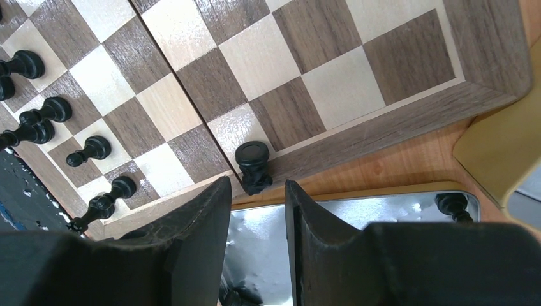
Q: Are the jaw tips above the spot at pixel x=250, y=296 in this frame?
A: Yep
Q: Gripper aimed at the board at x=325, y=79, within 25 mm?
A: Nope
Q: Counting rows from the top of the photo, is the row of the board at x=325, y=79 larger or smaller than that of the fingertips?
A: Smaller
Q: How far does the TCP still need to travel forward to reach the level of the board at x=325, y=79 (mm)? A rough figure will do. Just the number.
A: 27
